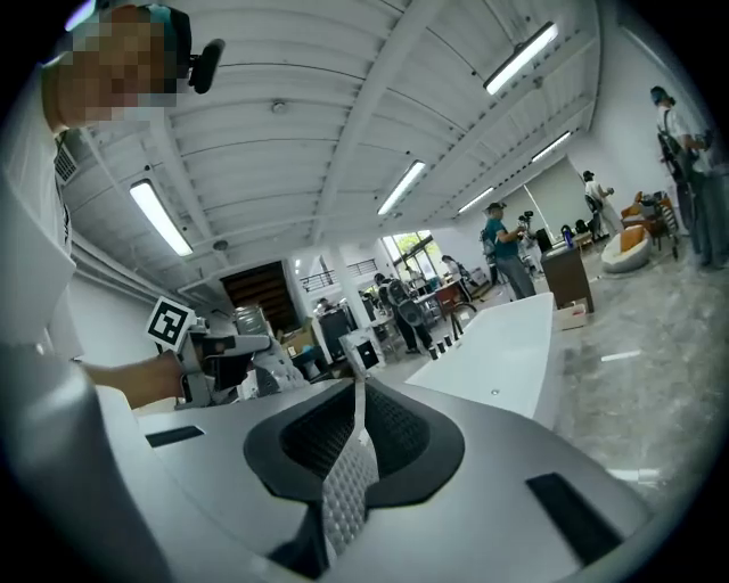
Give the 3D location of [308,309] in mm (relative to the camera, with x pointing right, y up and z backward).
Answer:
(-1059, -338, -3333)

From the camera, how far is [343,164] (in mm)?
1769

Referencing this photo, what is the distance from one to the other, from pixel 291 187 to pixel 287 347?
246.1 cm

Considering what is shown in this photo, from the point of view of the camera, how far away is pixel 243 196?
1.75m

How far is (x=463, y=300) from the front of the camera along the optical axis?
4458mm

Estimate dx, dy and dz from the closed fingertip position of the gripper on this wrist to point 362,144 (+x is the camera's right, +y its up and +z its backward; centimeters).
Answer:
(2.4, 189.1, -164.4)

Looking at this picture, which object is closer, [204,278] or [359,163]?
[359,163]

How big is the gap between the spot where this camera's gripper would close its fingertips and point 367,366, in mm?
2899

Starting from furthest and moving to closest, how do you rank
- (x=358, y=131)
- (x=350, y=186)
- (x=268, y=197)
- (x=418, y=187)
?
(x=418, y=187)
(x=350, y=186)
(x=268, y=197)
(x=358, y=131)

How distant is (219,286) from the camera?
119.37 inches

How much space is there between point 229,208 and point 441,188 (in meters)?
4.19

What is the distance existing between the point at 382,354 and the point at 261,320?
2.29 meters

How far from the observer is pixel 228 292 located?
319.7 centimetres

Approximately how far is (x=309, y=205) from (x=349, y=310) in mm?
2269

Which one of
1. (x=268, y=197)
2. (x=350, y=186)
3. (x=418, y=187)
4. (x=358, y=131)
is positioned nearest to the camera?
(x=358, y=131)

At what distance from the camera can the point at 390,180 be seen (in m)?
2.66

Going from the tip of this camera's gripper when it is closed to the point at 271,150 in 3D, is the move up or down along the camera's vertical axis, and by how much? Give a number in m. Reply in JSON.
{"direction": "up", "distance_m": 1.537}

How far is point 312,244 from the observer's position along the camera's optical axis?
3352 mm

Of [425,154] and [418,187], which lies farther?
[418,187]

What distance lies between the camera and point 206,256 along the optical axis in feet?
7.55

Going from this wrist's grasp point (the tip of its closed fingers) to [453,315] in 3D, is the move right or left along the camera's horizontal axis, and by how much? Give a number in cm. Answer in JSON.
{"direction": "right", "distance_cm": 75.5}

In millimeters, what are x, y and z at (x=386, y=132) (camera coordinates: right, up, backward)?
(312, 1976, -1672)

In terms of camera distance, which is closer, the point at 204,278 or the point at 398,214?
the point at 204,278

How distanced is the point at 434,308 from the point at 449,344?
333.9 cm

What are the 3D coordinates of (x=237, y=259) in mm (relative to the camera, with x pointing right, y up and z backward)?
(-2256, 605, -2722)

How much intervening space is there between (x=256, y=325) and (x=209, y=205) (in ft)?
6.96

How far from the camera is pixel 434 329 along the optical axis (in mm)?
3680
